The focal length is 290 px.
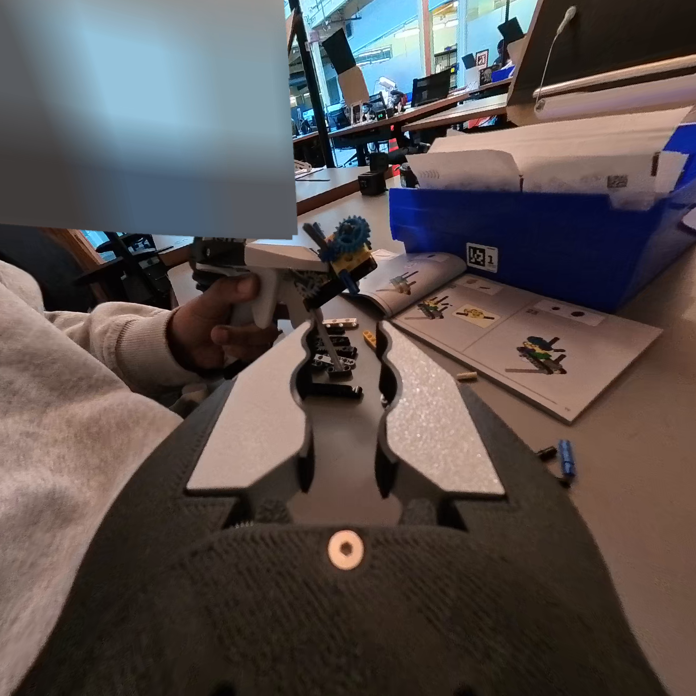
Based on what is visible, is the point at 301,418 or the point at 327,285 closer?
the point at 301,418

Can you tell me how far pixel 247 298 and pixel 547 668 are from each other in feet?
0.717

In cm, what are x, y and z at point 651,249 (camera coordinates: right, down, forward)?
(23.0, -7.5, 22.1)

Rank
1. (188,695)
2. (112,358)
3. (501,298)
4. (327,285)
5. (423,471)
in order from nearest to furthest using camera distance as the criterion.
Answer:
(188,695)
(423,471)
(327,285)
(112,358)
(501,298)

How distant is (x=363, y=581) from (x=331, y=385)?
0.218 metres

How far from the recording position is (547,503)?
0.061 m

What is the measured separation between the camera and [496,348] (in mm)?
258

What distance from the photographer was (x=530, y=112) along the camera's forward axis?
393mm

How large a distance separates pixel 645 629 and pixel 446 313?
0.247m

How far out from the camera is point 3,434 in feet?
0.542

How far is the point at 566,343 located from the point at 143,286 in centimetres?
102.8

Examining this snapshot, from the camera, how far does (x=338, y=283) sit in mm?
189

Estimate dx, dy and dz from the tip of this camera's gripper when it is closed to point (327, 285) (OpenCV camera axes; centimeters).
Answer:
(-1.3, -2.6, 3.7)

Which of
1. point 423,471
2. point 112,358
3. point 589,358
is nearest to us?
point 423,471

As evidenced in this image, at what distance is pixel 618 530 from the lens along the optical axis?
0.147 metres

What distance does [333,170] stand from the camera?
3.901 ft

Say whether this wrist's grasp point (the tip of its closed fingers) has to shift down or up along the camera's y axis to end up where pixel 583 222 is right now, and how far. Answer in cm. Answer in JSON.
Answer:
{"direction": "up", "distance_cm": 8.6}

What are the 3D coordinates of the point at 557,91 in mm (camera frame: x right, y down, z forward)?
(258, -315, 360)

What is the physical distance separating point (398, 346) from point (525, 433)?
144mm

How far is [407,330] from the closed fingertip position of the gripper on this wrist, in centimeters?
16.6

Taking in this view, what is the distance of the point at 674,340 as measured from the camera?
0.225 meters

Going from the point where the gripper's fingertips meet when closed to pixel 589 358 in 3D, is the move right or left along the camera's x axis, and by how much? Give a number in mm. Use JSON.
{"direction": "right", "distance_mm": 188}

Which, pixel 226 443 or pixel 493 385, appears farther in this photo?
pixel 493 385

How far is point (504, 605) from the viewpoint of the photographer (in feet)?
0.143

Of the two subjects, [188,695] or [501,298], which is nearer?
[188,695]

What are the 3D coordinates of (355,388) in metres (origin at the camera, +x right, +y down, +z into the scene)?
(0.006, 0.036, 0.256)

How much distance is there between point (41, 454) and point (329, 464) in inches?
6.84
